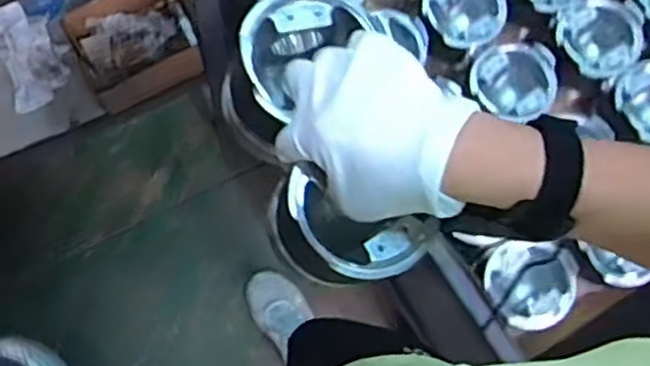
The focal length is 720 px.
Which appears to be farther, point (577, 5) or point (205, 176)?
point (205, 176)

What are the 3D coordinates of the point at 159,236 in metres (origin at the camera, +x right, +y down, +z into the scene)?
(-0.336, 0.110, 1.441)

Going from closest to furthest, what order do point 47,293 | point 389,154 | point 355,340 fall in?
1. point 389,154
2. point 355,340
3. point 47,293

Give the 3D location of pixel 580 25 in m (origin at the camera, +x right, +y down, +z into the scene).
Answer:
(0.307, -0.189, 0.914)

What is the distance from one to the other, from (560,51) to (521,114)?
0.275 ft

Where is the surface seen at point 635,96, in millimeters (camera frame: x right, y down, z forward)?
(369, -102, 910)

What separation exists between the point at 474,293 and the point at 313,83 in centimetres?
42.6

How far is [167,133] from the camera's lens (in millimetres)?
1434

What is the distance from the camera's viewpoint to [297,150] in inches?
17.45

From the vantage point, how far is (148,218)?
4.730ft

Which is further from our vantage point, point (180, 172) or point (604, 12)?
point (180, 172)

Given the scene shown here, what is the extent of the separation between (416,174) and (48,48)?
880 mm

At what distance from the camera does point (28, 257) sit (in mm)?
1389

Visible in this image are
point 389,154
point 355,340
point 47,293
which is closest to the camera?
point 389,154

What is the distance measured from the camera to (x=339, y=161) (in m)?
0.426

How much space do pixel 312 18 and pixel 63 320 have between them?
1.115 m

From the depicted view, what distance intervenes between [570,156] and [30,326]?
4.063ft

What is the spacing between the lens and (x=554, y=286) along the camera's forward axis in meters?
0.834

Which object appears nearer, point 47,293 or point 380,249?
point 380,249

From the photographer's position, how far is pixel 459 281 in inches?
31.33

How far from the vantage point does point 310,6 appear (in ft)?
1.595

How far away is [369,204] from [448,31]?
20.59 inches

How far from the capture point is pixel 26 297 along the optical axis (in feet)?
4.527
